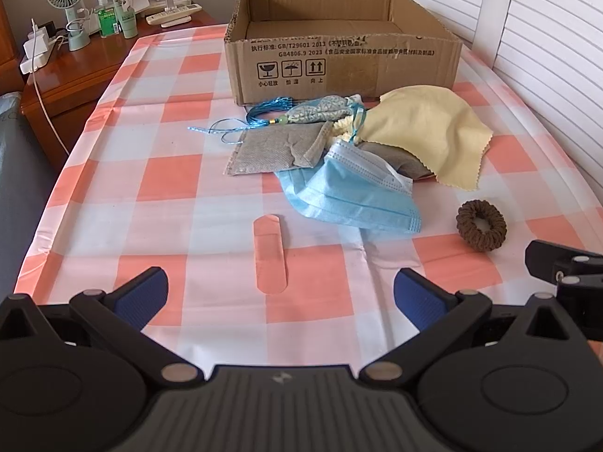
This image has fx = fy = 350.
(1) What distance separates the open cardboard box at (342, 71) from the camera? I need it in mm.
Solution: 340 mm.
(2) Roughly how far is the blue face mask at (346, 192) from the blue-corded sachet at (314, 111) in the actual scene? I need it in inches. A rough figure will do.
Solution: 4 in.
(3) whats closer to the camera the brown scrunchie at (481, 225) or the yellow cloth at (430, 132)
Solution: The brown scrunchie.
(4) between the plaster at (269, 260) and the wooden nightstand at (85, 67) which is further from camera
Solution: The wooden nightstand.
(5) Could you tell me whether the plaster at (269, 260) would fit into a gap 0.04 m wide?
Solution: Yes.
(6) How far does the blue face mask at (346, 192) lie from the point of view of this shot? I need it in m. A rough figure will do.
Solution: 0.23 m.
